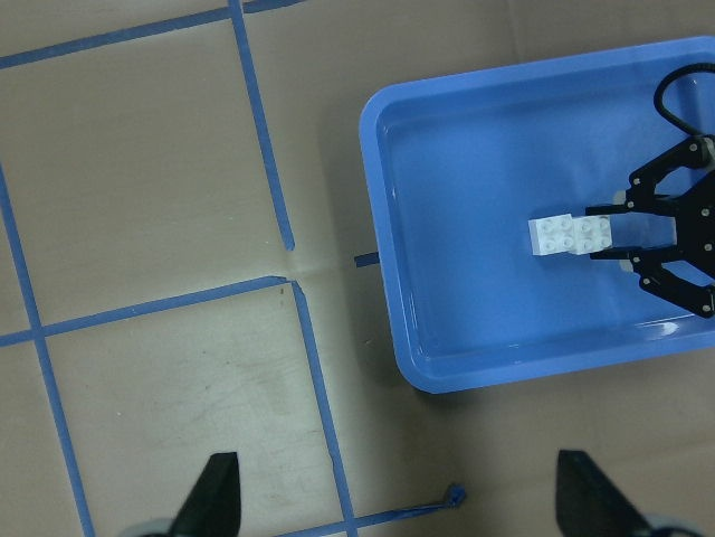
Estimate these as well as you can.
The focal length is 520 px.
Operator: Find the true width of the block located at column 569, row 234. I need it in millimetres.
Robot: About 34 millimetres
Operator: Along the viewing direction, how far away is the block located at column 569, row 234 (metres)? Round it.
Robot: About 0.45 metres
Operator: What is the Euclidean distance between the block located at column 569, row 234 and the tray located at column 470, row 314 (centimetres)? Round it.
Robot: About 11 centimetres
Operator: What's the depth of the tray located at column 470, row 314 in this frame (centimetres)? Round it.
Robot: About 48 centimetres
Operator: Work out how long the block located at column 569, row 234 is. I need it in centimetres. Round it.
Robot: About 7 centimetres
